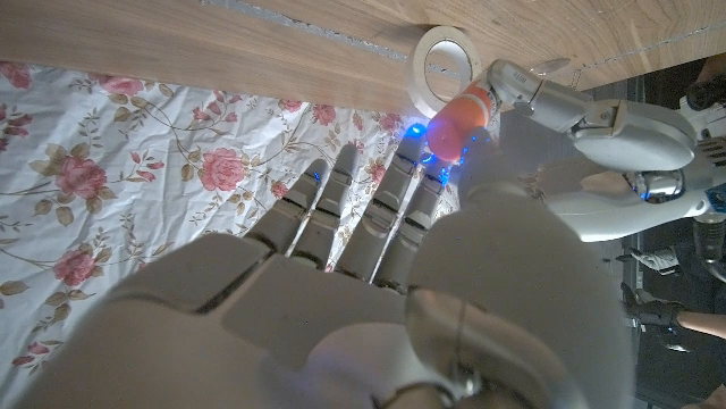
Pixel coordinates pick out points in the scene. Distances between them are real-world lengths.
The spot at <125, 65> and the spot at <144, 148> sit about twelve centimetres from each other.
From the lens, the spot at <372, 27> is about thirty-four centimetres away.
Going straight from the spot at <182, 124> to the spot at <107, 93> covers ten centimetres.
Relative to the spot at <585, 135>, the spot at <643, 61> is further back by thirty-nine centimetres.
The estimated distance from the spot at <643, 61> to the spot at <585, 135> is sixty-five centimetres.
